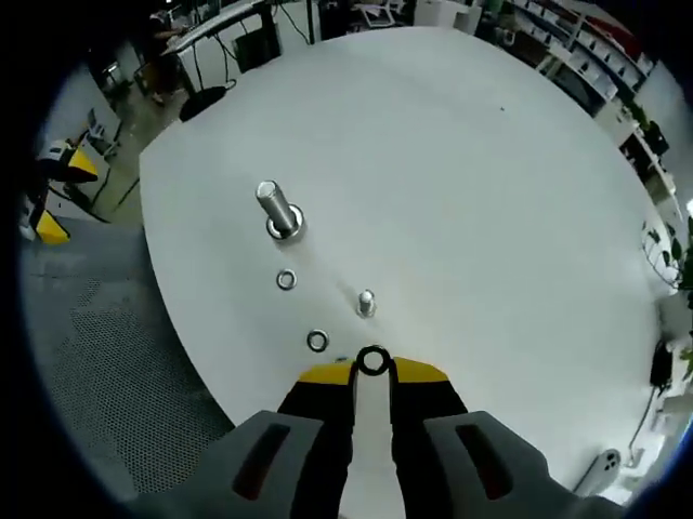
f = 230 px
<question>camera-to-point (211, 211) minus camera-to-point (246, 372)? No need to be exact.</question>
<answer>about 52 mm</answer>
<question>Say the depth of point (263, 144). No need to be exact.</question>
<answer>about 253 mm</answer>
<question>Camera-to-point (276, 241) range? No need to be exact.</question>
<answer>about 209 mm</answer>
<question>What is the distance between the camera and point (384, 304)? No need to be exact.</question>
<answer>about 192 mm</answer>
<question>does the camera sit more than 130 mm from point (284, 321)
(Y/N)</question>
<answer>Y</answer>
<question>Depth reading at point (236, 408)? No need to be exact.</question>
<answer>about 156 mm</answer>
